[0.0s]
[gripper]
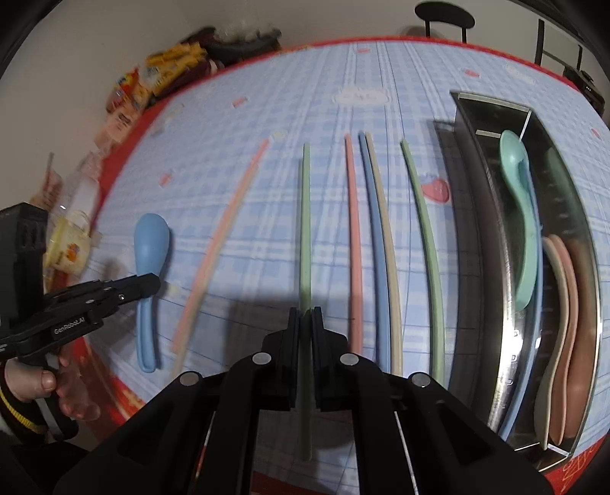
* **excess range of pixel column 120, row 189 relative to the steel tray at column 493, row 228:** 0.24 meters
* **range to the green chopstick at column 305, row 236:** 0.17 meters
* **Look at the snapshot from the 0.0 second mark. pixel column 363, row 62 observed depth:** 0.26 meters
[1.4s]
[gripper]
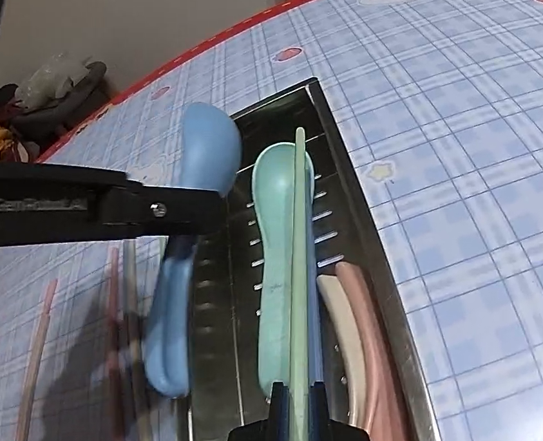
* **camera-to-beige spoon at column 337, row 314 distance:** 0.16 meters
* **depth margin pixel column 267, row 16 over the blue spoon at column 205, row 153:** 0.30 meters
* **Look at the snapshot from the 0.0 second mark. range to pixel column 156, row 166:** 0.31 meters
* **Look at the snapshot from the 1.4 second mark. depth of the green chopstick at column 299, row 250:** 0.18 meters
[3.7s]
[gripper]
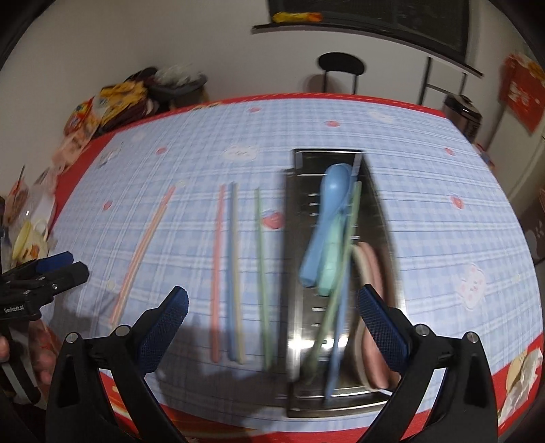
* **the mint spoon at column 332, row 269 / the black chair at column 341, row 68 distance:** 1.04 meters
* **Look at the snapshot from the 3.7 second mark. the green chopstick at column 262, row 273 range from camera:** 0.21 meters
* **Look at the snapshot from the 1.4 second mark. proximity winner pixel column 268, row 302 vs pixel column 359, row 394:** pixel column 359, row 394
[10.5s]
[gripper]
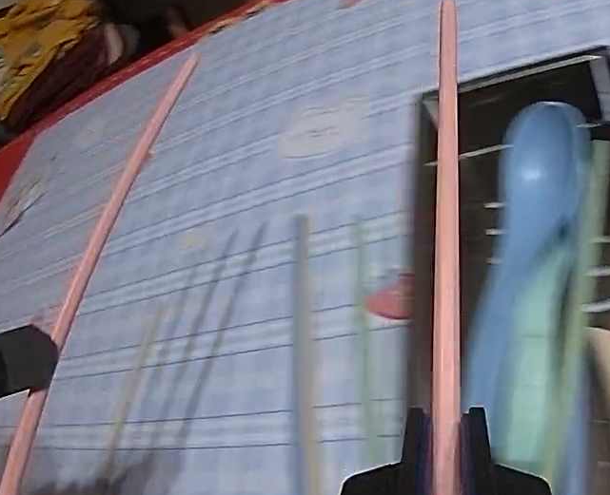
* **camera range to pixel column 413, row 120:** 0.33 meters
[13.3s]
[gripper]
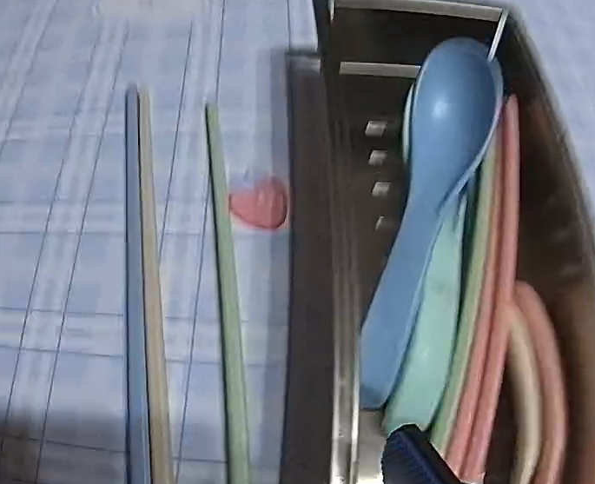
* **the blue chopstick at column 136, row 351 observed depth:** 0.18 meters
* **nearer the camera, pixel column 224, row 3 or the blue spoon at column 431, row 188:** the blue spoon at column 431, row 188
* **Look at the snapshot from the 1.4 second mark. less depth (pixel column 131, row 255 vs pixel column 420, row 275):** pixel column 420, row 275
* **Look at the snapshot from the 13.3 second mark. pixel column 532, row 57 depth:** 0.20 meters
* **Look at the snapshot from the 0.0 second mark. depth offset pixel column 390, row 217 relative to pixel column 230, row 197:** -0.06 meters
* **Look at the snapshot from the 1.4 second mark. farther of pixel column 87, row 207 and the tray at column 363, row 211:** the tray at column 363, row 211
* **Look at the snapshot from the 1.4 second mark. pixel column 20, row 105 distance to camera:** 0.97 meters
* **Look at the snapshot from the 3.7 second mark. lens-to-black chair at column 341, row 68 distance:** 0.77 meters
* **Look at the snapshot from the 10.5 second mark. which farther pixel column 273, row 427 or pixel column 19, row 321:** pixel column 19, row 321
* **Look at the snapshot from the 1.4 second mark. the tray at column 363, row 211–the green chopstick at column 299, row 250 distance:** 0.03 meters
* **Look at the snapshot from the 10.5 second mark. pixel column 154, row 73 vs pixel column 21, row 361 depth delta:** 0.45 meters
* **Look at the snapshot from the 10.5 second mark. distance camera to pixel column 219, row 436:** 0.27 meters
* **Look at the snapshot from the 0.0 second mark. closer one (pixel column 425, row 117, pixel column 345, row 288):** pixel column 345, row 288
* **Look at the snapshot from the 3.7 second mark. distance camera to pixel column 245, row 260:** 0.22 meters
